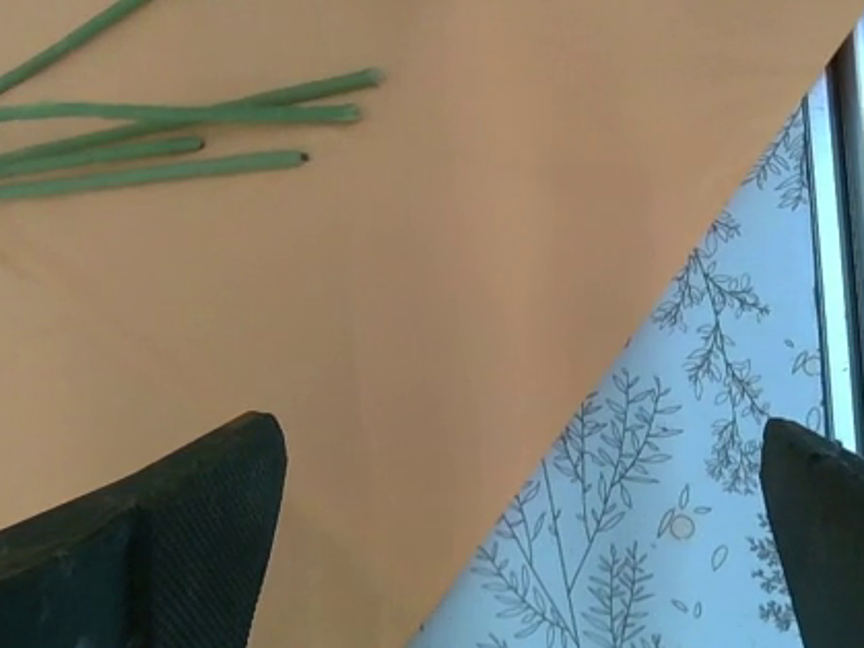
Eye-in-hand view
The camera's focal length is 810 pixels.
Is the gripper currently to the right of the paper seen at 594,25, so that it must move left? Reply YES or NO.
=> NO
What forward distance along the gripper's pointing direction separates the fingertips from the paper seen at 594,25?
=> About 163 millimeters
